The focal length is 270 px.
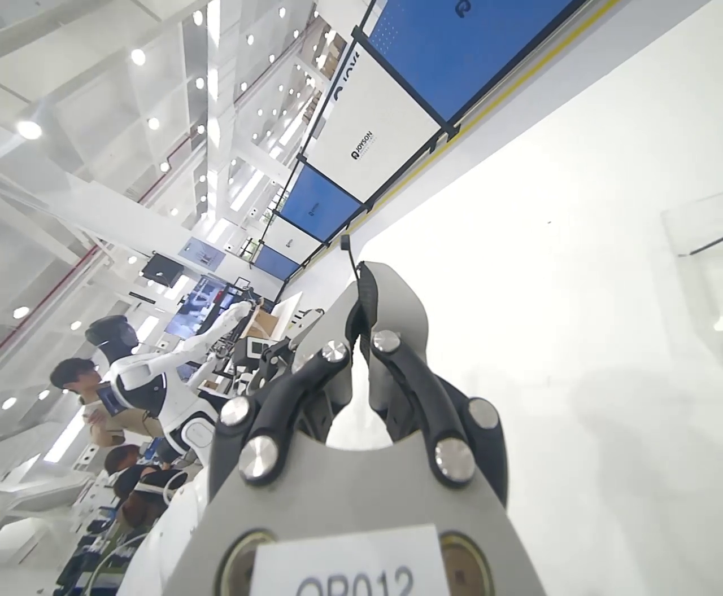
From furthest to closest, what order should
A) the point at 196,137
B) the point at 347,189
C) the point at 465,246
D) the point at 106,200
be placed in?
the point at 196,137 > the point at 106,200 > the point at 347,189 > the point at 465,246

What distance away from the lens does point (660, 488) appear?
0.144 meters

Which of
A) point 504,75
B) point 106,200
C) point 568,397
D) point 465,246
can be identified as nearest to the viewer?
point 568,397

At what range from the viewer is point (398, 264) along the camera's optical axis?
559mm

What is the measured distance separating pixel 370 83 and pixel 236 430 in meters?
2.725

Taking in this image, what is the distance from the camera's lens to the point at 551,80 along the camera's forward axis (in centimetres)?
147.2

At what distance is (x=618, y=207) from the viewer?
0.242 meters

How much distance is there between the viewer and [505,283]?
0.306 metres

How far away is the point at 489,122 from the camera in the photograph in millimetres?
1828

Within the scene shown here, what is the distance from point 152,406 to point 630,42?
2.998m

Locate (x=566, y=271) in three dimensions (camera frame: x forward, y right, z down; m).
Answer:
(0.253, 0.197, -0.012)

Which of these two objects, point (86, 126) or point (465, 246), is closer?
point (465, 246)

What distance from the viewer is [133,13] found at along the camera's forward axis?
339.6cm

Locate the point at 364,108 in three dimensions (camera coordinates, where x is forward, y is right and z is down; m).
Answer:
(2.349, -0.025, -1.629)

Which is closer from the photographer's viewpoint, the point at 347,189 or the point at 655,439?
the point at 655,439

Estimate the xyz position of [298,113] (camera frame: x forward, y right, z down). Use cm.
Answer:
(591.7, -159.6, -400.3)

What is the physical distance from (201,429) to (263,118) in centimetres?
637.3

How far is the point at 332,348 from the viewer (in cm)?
8.3

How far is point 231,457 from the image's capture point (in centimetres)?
5.8

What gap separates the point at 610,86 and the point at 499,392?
39.9 centimetres

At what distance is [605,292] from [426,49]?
239.5cm

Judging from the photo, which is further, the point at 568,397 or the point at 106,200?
the point at 106,200
